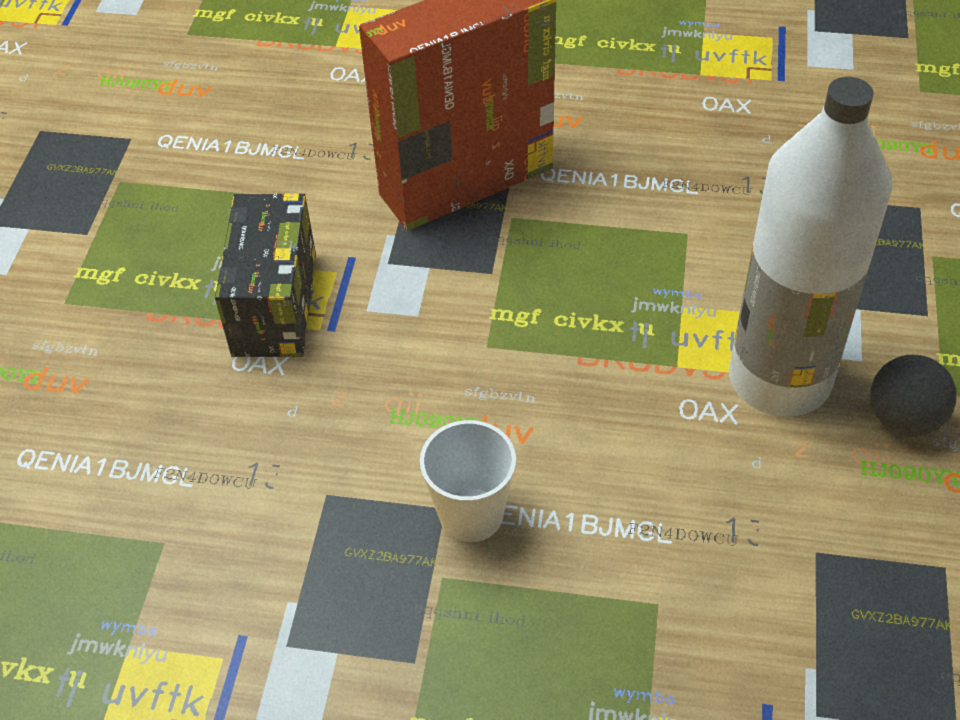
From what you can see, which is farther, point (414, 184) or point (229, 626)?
point (414, 184)

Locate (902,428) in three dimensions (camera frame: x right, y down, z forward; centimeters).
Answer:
(33.7, 5.5, 105.9)

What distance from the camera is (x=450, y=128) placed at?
1183mm

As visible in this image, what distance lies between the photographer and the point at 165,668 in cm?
98.0

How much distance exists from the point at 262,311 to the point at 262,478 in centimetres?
14.0

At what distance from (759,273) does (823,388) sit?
0.140 metres

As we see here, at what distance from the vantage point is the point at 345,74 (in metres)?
1.393

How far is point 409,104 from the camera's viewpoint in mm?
1137

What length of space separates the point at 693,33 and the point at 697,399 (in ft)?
1.602

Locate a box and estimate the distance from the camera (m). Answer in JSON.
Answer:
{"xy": [266, 275], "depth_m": 1.112}

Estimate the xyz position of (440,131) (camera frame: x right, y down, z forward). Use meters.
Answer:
(-0.035, -0.203, 1.179)

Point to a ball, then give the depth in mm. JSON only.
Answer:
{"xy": [913, 395], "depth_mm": 1043}

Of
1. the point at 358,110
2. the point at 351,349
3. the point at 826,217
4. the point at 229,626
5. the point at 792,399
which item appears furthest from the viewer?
the point at 358,110

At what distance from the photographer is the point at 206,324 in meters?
1.185

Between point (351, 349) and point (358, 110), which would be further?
point (358, 110)

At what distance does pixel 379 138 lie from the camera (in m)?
1.204

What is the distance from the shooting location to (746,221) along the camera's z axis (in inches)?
49.05

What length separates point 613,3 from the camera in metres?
1.455

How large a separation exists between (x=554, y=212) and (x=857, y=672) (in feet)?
1.685
